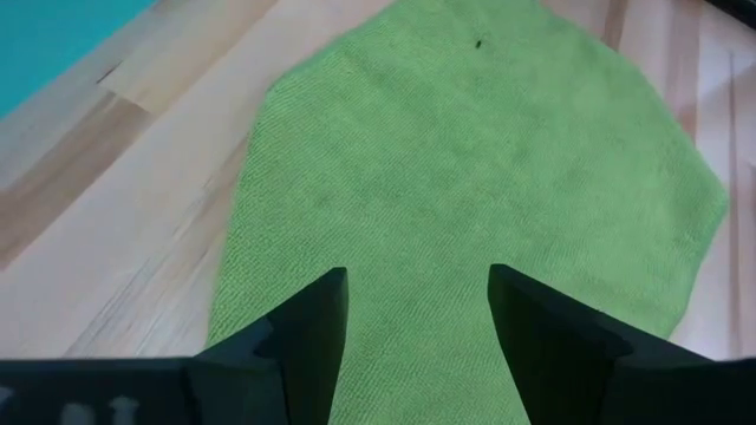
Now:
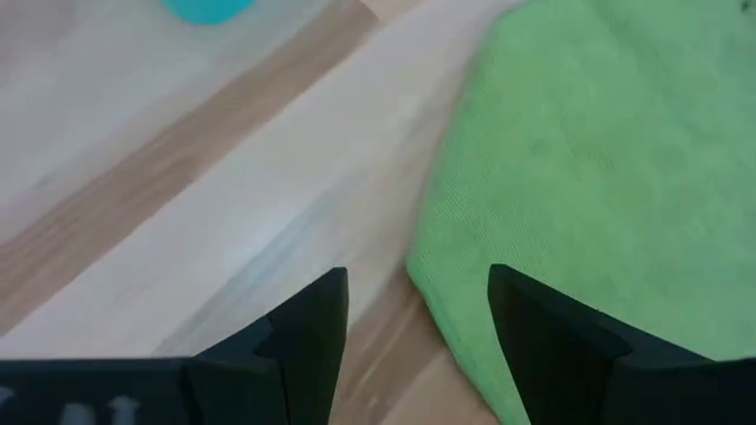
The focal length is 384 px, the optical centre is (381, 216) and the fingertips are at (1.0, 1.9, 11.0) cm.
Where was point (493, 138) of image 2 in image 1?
[280, 201]
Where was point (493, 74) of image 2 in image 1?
[272, 143]
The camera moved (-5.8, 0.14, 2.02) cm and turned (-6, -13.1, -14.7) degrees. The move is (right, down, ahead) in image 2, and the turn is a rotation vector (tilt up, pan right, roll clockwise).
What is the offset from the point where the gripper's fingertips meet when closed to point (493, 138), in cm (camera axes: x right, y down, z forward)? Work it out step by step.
Match in image 1: (280, 201)
Lens distortion: small
Without the rotation = (280, 201) rotated by (6, 13.1, 14.7) degrees = (381, 148)
Parallax in x = 381 - 493 = -112 px
Pixels from centre = 381 - 381 = 0 px
Depth = (focal length × move right - pixels from centre × move ahead) / parallax = (384 × (-5.8) - 0 × 2.02) / (-112) = (-2227.2 - 0) / (-112) = -2227.2 / (-112) = 19.9 cm
Right of the camera = (x - centre x) × depth / focal length = (493 - 381) × 19.9 / 384 = 5.8 cm
Down from the camera = (y - centre y) × depth / focal length = (138 - 216) × 19.9 / 384 = -4.0 cm
Offset = (right, down, depth) - fingertips = (5.8, -4.0, 19.9) - (1.0, 1.9, 11.0) = (4.8, -5.9, 8.9) cm
If I closed now, would that point be between the fingertips? no
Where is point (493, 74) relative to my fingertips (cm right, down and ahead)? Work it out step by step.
Match in image 1: (272, 143)
Lens distortion: small
Without the rotation = (272, 143) rotated by (6, 13.1, 14.7) degrees = (387, 89)
Parallax in x = 387 - 493 = -106 px
Pixels from centre = 387 - 381 = 6 px
Depth = (focal length × move right - pixels from centre × move ahead) / parallax = (384 × (-5.8) - 6 × 2.02) / (-106) = (-2227.2 - 12.12) / (-106) = -2239.32 / (-106) = 21.1 cm
Right of the camera = (x - centre x) × depth / focal length = (493 - 381) × 21.1 / 384 = 6.2 cm
Down from the camera = (y - centre y) × depth / focal length = (74 - 216) × 21.1 / 384 = -7.8 cm
Offset = (right, down, depth) - fingertips = (6.2, -7.8, 21.1) - (1.0, 1.9, 11.0) = (5.2, -9.7, 10.1) cm
If I closed now, would that point be between the fingertips? no
